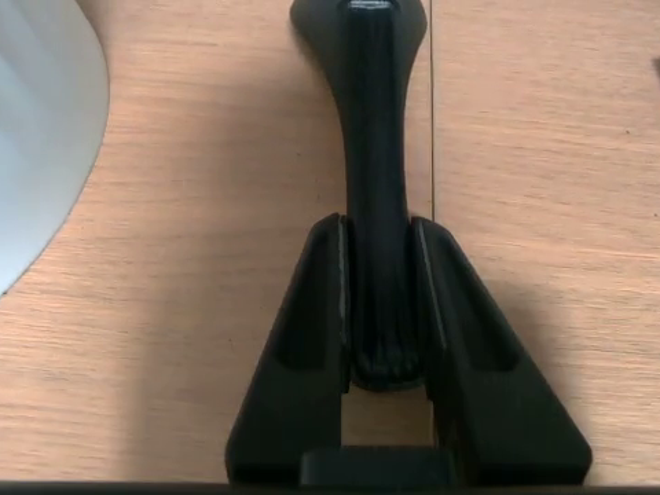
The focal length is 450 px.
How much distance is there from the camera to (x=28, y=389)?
11.3 cm

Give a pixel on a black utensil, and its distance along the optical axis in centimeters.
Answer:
(369,112), 12.8 centimeters

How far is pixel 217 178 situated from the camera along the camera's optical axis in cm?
13.7

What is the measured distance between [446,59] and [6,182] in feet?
0.445

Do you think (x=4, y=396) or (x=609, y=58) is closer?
(x=4, y=396)

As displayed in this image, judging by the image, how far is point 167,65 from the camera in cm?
15.0

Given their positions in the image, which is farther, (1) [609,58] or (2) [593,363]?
(1) [609,58]

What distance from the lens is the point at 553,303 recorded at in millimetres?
121

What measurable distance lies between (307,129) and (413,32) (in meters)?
0.049

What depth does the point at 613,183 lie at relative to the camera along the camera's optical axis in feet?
0.449

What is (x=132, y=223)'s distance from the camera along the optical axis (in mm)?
132

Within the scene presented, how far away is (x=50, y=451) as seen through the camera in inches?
4.21

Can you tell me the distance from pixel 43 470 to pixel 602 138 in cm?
18.3

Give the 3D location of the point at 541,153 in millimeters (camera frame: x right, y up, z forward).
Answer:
(68, 30, 142)

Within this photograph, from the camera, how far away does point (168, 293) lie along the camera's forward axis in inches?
4.83

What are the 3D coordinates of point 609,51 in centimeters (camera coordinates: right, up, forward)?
(10.0, 7.0, 15.7)
